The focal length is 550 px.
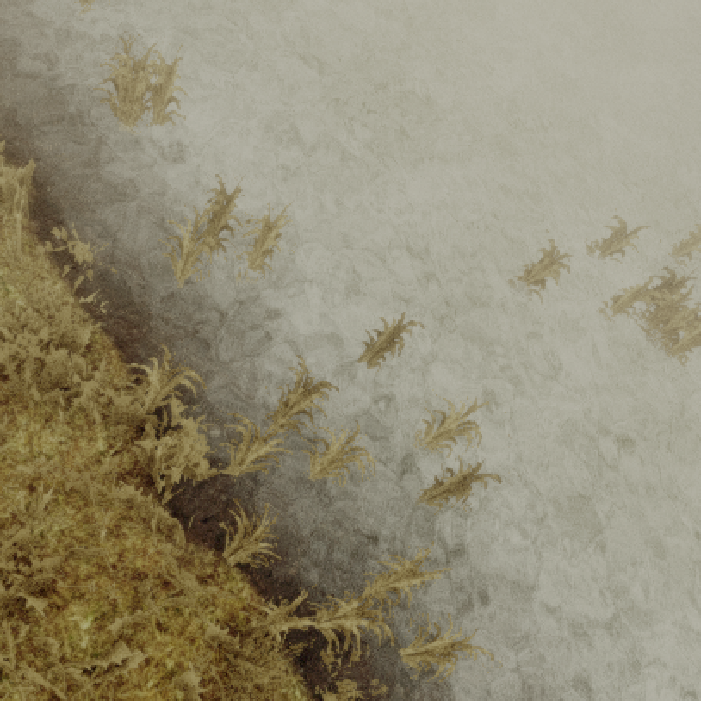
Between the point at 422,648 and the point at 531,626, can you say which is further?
the point at 531,626

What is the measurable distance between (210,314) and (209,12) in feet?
14.5

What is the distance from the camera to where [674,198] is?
1001 centimetres

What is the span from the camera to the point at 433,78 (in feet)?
28.6

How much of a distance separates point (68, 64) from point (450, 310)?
449 cm

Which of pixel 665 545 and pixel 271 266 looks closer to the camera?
pixel 271 266

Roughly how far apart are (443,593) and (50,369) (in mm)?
3350

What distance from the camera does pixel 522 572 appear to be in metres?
4.75

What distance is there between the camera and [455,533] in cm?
463

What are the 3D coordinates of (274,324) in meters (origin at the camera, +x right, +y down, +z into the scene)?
(-0.69, -0.20, 4.88)

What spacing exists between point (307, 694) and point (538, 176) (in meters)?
7.58

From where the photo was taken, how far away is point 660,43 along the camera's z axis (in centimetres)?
1334

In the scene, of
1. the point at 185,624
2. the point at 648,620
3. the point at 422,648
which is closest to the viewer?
the point at 185,624

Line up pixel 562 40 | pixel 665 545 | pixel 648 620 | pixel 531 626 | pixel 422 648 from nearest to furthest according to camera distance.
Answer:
pixel 422 648 → pixel 531 626 → pixel 648 620 → pixel 665 545 → pixel 562 40

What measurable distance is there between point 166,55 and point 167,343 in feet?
12.0

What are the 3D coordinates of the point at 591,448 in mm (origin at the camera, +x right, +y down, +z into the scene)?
(2497, 1078, 6078)

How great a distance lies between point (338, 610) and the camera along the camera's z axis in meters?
3.30

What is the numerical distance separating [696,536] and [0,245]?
715 cm

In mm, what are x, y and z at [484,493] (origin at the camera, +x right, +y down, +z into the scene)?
(1187, 1316, 5033)

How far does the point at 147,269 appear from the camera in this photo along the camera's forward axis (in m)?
4.50

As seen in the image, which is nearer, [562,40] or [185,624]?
[185,624]

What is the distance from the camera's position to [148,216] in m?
4.82

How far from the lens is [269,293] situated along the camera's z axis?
16.5 ft
